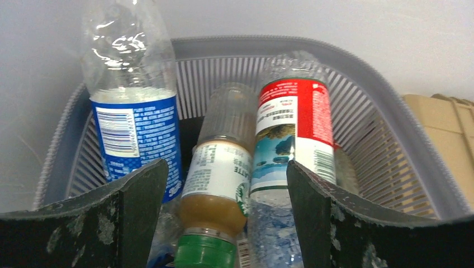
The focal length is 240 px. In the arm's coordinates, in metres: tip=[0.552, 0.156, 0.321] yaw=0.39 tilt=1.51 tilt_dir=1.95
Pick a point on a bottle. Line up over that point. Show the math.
Bottle: at (214, 199)
Spot straight below the gripper: (224, 184)
Offset right in the image ≈ -0.007 m
Offset up in the image ≈ -0.011 m
Image right, in the arm's axes = (cos(yaw), sin(yaw)) = (cos(0.39), sin(0.39)) = (0.925, 0.380)
Image up, in the arm's axes = (-sin(yaw), cos(yaw)) = (-0.380, 0.925)
Move = offset right * image right + offset up * image up = -0.007 * (0.925, 0.380) + (-0.011) * (-0.380, 0.925) = (-0.002, -0.013) m
Target = tip + move = (0.552, 0.156) + (-0.002, -0.013) = (0.550, 0.143) m
Length of the move = sqrt((-0.002)^2 + (-0.013)^2) = 0.013 m
Lined up before the move (within 0.02 m)? 0.013 < 0.02, so yes
